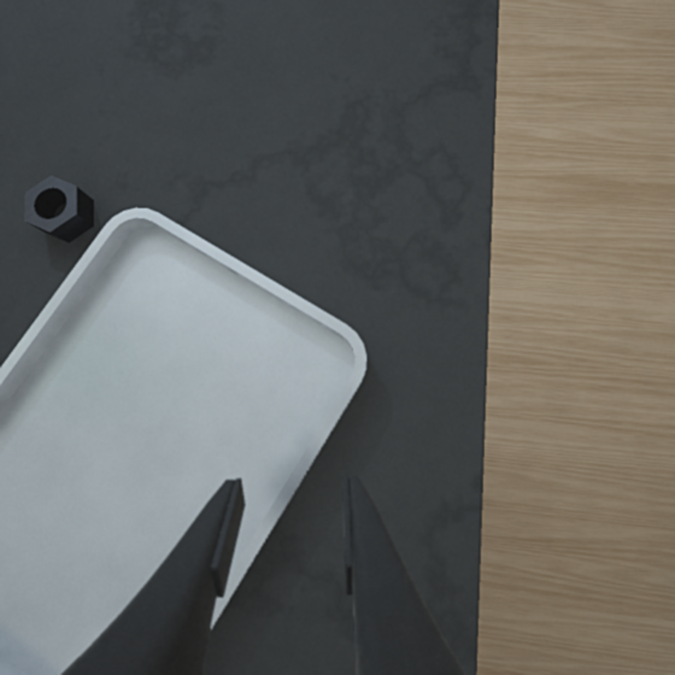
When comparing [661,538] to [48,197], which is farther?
[661,538]

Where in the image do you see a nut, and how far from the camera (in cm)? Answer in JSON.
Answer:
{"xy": [50, 203], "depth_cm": 26.4}

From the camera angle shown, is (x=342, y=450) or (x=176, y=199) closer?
(x=342, y=450)

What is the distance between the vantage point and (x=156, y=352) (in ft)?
0.810

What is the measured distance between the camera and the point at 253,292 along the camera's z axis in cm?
25.0

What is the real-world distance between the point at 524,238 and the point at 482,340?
81.7 cm

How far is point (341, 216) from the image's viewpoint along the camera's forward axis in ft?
0.851

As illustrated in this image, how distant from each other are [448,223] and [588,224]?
872 mm

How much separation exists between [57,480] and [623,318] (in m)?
1.031

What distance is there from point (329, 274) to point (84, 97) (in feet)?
0.690

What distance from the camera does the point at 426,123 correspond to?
268mm

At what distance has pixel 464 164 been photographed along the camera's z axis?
0.261 meters

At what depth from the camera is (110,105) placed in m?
0.282

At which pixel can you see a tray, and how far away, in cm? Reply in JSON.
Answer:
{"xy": [151, 426], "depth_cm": 23.9}

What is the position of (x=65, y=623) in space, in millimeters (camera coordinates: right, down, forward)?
(-144, 152, 223)

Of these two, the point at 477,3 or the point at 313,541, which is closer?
the point at 313,541

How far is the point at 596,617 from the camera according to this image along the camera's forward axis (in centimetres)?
80.7

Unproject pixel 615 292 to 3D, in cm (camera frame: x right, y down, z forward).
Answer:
(60.6, -9.9, 91.6)

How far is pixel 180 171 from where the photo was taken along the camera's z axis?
0.888 feet
